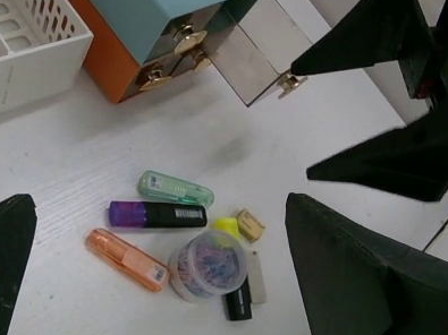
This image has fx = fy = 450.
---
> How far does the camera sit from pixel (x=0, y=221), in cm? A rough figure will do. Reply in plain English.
Somewhere near 12 cm.
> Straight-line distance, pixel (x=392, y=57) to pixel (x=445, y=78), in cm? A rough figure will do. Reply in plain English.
It's about 7 cm.
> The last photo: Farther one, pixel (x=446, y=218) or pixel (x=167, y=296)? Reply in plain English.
Farther: pixel (x=446, y=218)
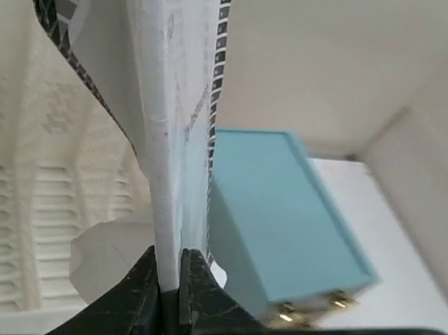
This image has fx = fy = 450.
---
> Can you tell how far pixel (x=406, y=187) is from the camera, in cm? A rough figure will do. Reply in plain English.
Somewhere near 87 cm.
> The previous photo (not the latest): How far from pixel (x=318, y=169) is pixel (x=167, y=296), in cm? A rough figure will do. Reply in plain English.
Straight line: 22 cm.
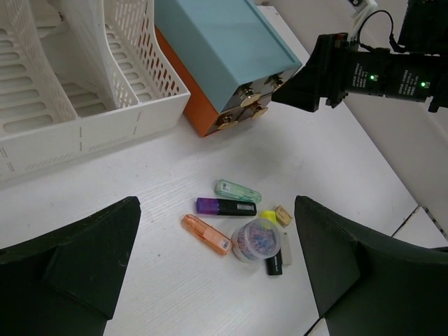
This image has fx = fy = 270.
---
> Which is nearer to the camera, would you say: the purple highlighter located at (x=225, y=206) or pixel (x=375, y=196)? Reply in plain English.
That would be the purple highlighter located at (x=225, y=206).
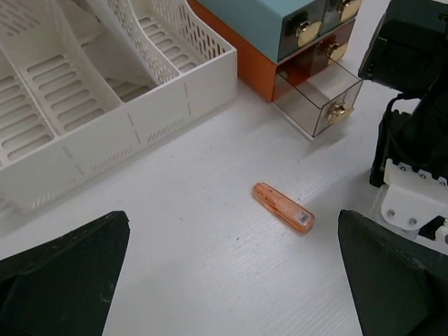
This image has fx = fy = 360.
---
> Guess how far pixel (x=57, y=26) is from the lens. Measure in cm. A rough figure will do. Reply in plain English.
Around 54 cm.
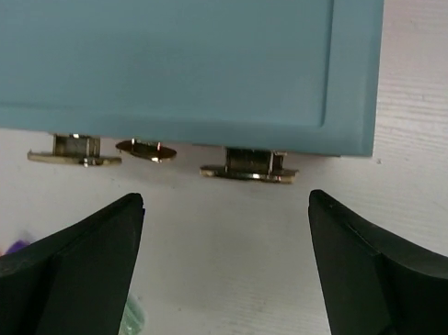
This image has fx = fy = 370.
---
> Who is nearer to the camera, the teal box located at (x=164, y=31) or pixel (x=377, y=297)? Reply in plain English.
Pixel (x=377, y=297) is nearer the lens.
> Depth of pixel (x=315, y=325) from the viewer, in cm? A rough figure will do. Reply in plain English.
About 26 cm from the camera.
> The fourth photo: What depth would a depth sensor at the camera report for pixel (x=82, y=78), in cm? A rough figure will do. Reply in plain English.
I'd say 56 cm.
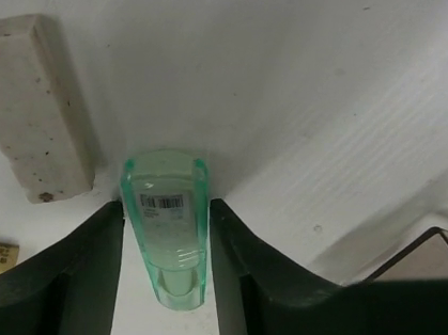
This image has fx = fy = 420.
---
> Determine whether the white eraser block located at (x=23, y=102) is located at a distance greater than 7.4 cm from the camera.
yes
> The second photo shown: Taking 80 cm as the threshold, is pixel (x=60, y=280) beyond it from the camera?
no
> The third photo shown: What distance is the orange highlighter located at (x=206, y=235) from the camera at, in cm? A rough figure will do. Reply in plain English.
41 cm from the camera.
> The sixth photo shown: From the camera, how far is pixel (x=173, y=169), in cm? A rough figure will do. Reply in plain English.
I'd estimate 13 cm.
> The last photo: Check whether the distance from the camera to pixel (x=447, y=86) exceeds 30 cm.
no
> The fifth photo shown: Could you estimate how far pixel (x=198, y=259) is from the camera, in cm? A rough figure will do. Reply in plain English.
Its depth is about 27 cm.
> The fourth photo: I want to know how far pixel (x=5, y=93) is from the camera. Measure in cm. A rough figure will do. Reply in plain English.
55 cm from the camera.
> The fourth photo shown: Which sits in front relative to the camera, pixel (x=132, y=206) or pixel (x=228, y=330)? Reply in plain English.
That's pixel (x=228, y=330).
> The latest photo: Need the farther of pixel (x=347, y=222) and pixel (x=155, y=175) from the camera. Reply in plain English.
Pixel (x=347, y=222) is deeper.
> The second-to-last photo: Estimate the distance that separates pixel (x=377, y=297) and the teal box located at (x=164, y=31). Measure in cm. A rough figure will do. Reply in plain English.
Roughly 10 cm in a straight line.
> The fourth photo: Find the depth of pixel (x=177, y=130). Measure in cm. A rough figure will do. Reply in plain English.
I'd estimate 50 cm.
